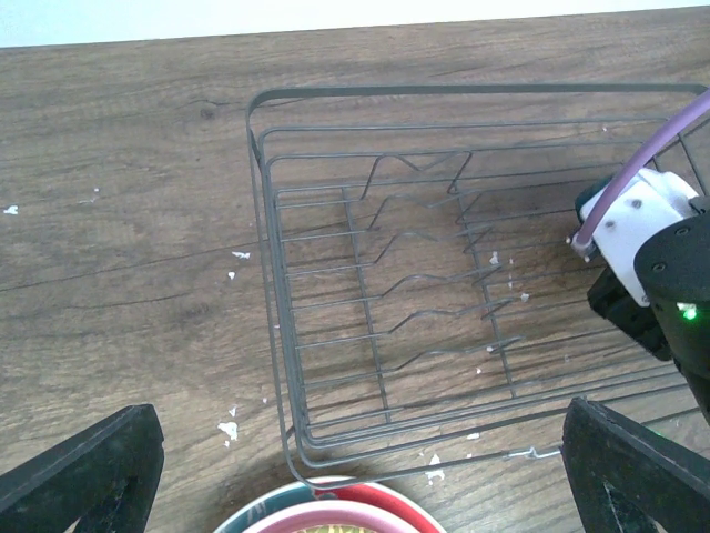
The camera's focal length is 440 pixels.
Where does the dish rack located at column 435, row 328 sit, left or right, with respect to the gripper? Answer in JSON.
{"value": "right"}

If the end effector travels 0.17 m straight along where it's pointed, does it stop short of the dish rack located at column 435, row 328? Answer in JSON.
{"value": true}

